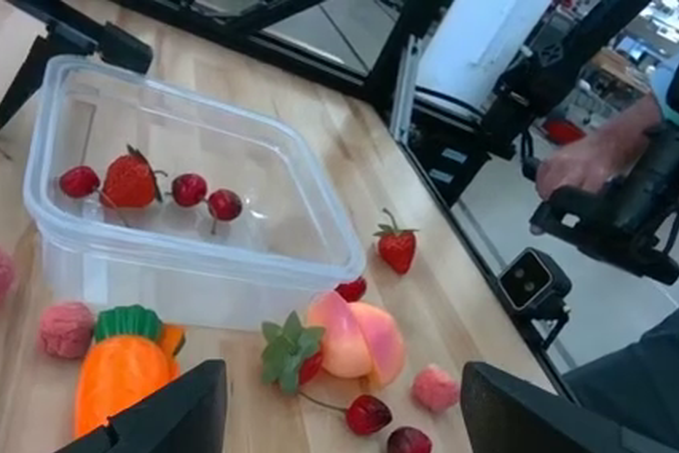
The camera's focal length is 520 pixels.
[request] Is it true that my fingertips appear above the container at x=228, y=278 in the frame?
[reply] No.
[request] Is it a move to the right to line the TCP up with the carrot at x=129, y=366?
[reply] no
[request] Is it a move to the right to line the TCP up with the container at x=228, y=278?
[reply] no
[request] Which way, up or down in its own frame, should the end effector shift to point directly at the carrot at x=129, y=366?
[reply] To aim directly at the carrot at x=129, y=366, the end effector must shift, in its own frame, down.
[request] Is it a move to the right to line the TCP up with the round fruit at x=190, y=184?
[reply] no
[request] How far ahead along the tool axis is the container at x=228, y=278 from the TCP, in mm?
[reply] The container at x=228, y=278 is 149 millimetres ahead.
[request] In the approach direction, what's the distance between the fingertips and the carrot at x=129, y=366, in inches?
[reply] Estimated 3.4 inches.
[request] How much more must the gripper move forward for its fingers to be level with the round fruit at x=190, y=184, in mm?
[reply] Approximately 255 millimetres.
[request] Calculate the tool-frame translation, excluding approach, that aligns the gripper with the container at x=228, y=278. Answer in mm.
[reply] It's 46 millimetres to the left and 27 millimetres down in the gripper's frame.
